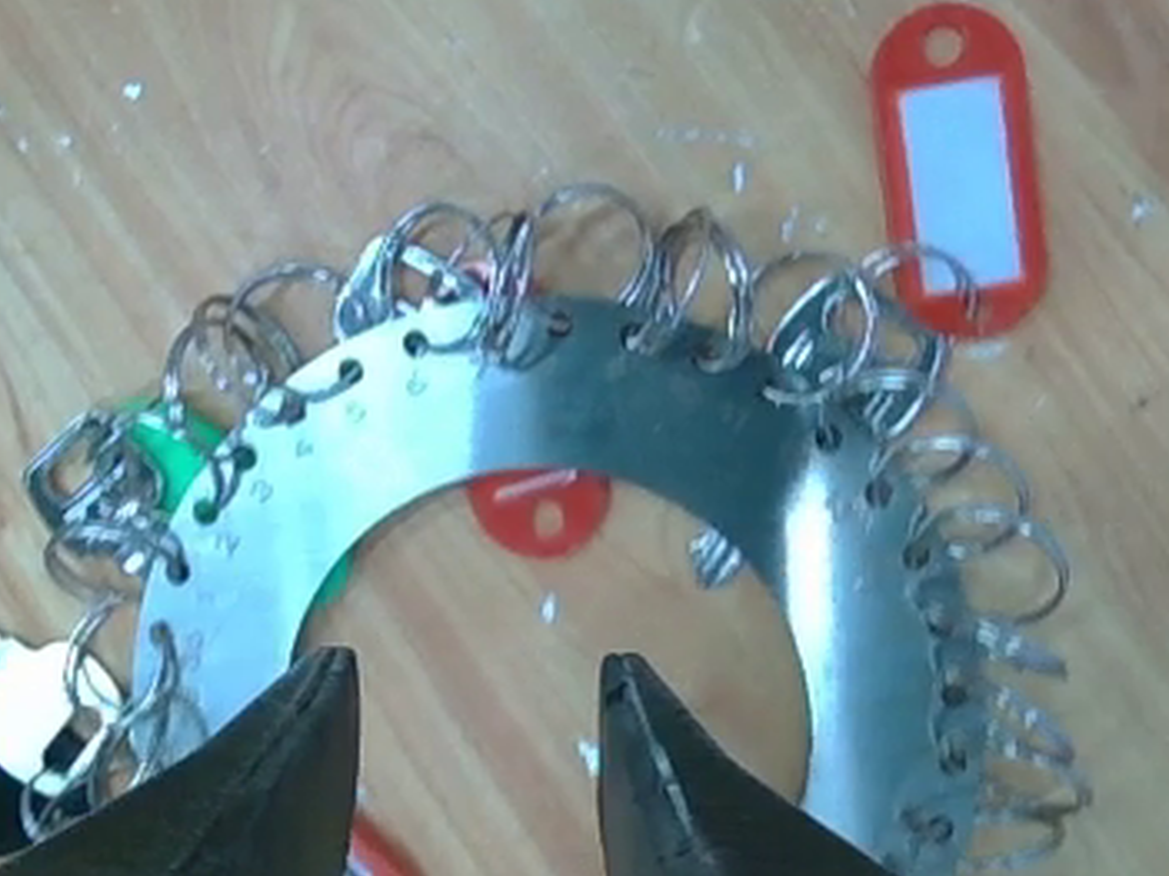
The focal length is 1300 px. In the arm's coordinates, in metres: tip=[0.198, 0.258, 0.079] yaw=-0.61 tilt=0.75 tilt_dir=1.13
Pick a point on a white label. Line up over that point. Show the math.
White label: pixel (950, 121)
Going straight down, the gripper lands at: (550, 584)
Offset right in the picture ≈ 0.060 m
Offset up in the picture ≈ 0.073 m
Picture right, in the arm's axes = (cos(yaw), sin(yaw)) = (cos(-0.61), sin(-0.61)) = (0.820, -0.573)
Picture up, in the arm's axes = (-sin(yaw), cos(yaw)) = (0.573, 0.820)
Move = offset right × picture right + offset up × picture up = 0.060 × (0.820, -0.573) + 0.073 × (0.573, 0.820) = (0.091, 0.025) m
Target = tip + move = (0.198, 0.258) + (0.091, 0.025) = (0.289, 0.283) m
Length of the move = √(0.091² + 0.025²) = 0.094 m
Already lined up (within 0.02 m)? 0.094 ≥ 0.02, so no
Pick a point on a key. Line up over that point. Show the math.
Key: pixel (18, 681)
Going straight down, the gripper lands at: (550, 584)
Offset right in the picture ≈ -0.096 m
Offset up in the picture ≈ -0.022 m
Picture right, in the arm's axes = (cos(yaw), sin(yaw)) = (cos(-0.61), sin(-0.61)) = (0.820, -0.573)
Picture up, in the arm's axes = (-sin(yaw), cos(yaw)) = (0.573, 0.820)
Move = offset right × picture right + offset up × picture up = -0.096 × (0.820, -0.573) + (-0.022) × (0.573, 0.820) = (-0.091, 0.037) m
Target = tip + move = (0.198, 0.258) + (-0.091, 0.037) = (0.107, 0.295) m
Length of the move = √((-0.091)² + 0.037²) = 0.098 m
Already lined up (within 0.02 m)? 0.098 ≥ 0.02, so no
